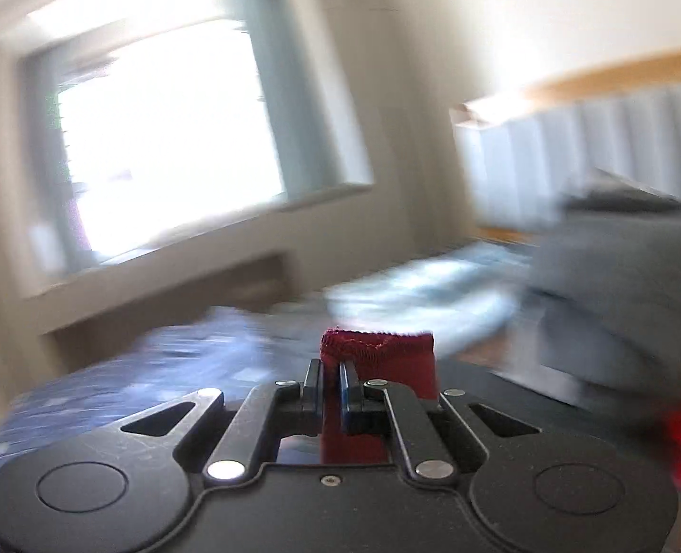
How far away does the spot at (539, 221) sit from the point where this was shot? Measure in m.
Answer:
1.090 meters
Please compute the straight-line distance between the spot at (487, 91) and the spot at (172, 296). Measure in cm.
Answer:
178.2 centimeters
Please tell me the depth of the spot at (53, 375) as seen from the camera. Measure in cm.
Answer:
132.3 centimeters
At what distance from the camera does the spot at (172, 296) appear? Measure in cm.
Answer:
163.1 centimeters
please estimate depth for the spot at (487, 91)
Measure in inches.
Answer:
52.8 inches
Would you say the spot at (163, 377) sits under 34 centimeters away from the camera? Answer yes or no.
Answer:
No
